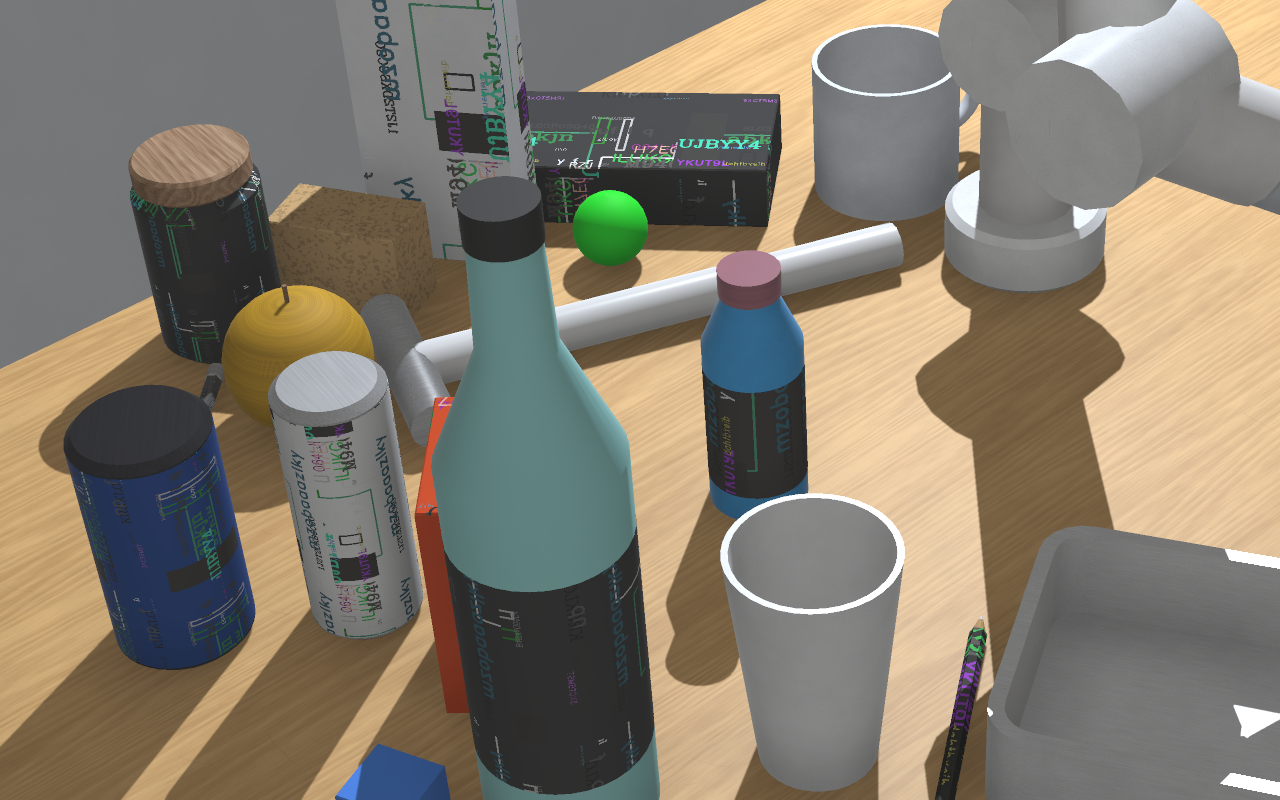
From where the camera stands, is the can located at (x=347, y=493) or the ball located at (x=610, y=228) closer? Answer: can
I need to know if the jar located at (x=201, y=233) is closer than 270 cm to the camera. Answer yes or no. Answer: yes
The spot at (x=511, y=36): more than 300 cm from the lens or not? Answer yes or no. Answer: no
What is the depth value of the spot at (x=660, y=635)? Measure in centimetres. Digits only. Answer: 107
